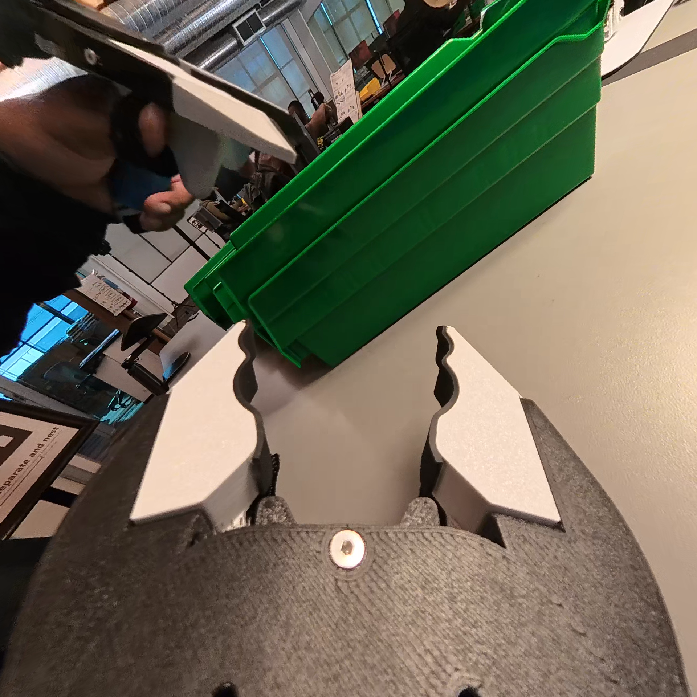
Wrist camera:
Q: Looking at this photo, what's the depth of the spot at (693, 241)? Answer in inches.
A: 6.1
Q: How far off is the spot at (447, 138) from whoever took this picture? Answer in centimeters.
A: 18.2
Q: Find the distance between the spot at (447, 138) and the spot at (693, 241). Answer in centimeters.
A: 14.4
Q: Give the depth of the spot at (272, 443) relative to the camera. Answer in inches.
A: 10.0
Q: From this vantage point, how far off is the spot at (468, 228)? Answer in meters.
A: 0.223
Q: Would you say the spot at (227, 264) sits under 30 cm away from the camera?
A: Yes.
